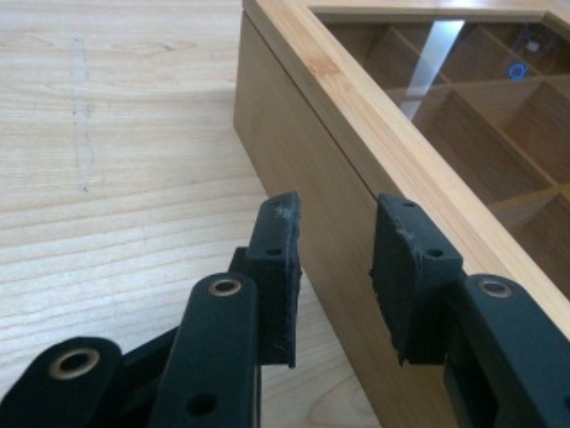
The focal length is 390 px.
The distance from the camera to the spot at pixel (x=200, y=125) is 0.25 meters.
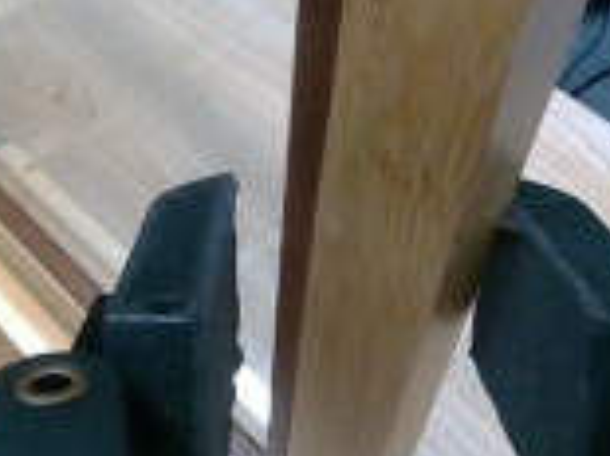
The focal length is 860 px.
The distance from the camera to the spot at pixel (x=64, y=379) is 0.07 meters.
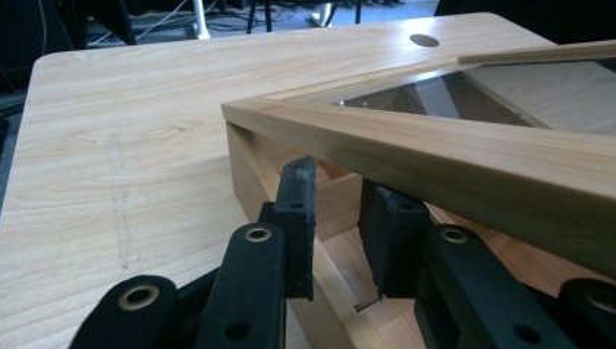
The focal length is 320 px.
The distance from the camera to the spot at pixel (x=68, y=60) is 0.39 meters.
